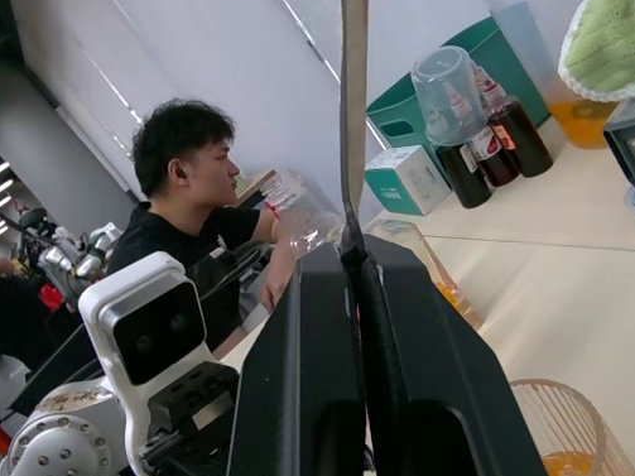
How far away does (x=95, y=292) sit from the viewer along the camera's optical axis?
222 mm

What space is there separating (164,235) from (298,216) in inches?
25.89

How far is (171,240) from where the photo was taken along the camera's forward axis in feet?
3.382

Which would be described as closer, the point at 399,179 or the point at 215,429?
the point at 215,429

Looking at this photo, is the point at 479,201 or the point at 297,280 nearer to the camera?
the point at 297,280

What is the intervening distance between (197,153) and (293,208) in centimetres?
61.5

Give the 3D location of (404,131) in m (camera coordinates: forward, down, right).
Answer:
(0.699, -0.150, 0.122)

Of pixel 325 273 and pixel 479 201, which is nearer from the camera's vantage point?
pixel 325 273

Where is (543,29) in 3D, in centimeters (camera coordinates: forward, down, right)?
(50.3, -21.3, 23.2)

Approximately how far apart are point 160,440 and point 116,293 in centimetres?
6.9

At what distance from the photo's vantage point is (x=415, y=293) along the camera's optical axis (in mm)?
73

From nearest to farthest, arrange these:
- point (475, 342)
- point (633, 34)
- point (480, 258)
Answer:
point (475, 342), point (633, 34), point (480, 258)

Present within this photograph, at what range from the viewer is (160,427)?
227 mm

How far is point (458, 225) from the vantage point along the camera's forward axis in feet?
1.999

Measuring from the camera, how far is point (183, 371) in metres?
0.250

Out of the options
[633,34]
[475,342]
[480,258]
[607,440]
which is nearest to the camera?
[475,342]

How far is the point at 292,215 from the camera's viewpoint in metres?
0.450

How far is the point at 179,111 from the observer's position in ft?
3.290

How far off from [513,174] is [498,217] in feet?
0.263

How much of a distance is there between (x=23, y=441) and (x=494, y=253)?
433mm

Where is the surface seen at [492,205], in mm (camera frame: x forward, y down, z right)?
(597, -39, 209)

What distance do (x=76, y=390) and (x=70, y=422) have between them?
2.7cm

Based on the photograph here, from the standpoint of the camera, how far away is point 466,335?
69mm
